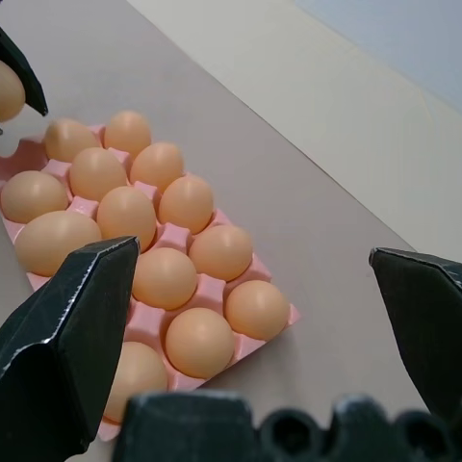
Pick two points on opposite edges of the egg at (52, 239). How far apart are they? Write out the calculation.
Physical span ≈ 4.4 cm
Endpoints: (21, 263), (84, 215)
Span in pixels = √((84 - 21)² + (263 - 215)²) = 79 px
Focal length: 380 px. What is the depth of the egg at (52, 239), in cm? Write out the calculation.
Depth = focal length × physical span / span in pixels = 380 × 4.4 / 79 = 21.2 cm
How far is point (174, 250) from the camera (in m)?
0.235
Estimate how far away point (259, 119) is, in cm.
45.2
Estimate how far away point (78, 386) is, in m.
0.062
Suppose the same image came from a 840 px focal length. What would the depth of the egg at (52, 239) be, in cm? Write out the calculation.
Depth = focal length × physical span / span in pixels = 840 × 4.4 / 79 = 46.8 cm
